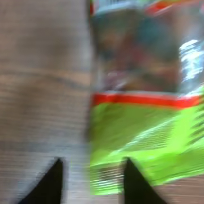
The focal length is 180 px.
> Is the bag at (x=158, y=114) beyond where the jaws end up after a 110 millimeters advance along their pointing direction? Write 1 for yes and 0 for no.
0
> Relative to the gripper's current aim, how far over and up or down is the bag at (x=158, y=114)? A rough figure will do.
Right by 52 millimeters, up by 3 millimeters
